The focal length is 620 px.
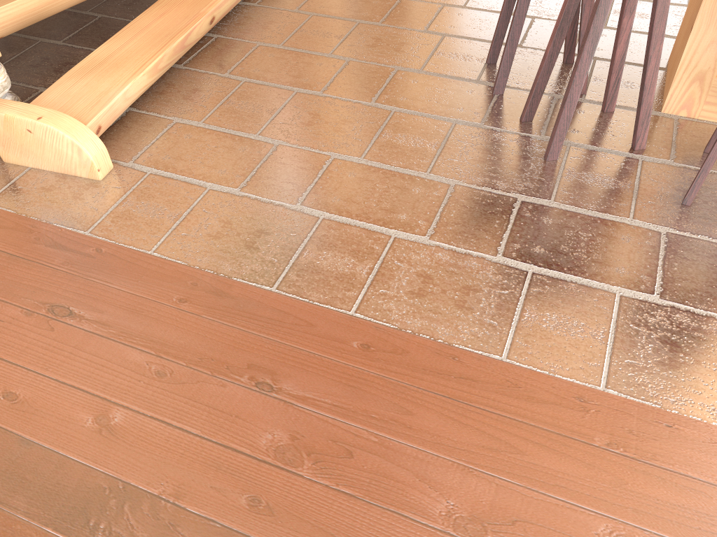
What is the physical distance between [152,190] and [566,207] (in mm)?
1685

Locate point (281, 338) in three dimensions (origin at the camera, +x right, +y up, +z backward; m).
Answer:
(-0.25, -0.23, -2.03)

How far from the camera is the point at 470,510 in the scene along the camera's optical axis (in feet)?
5.33

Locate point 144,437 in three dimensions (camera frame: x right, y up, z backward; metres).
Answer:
(-0.62, -0.49, -1.80)

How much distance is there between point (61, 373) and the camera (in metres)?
1.96

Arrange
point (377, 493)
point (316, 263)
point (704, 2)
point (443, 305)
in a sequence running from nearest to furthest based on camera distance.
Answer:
point (377, 493), point (443, 305), point (316, 263), point (704, 2)

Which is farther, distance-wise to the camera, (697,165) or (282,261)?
(697,165)

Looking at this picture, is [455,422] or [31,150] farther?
[31,150]

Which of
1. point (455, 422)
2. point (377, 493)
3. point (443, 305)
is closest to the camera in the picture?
point (377, 493)

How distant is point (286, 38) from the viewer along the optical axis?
3.51m

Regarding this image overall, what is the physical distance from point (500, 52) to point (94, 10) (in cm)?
248

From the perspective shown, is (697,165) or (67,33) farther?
(67,33)

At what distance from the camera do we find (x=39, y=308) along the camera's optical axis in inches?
84.6

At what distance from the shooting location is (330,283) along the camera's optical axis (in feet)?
7.20

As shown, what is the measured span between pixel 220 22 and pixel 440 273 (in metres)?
2.35

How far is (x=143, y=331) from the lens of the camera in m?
2.07

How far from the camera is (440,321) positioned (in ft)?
6.77

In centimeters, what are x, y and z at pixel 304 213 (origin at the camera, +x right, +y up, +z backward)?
(-21, 22, -246)

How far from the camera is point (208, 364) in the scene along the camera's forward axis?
1967 millimetres

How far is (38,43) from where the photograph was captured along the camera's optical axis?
3549 mm

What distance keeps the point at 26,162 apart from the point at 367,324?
1733 millimetres

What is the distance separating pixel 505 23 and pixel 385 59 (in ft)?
2.09

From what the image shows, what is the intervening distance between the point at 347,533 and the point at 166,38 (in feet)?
8.40
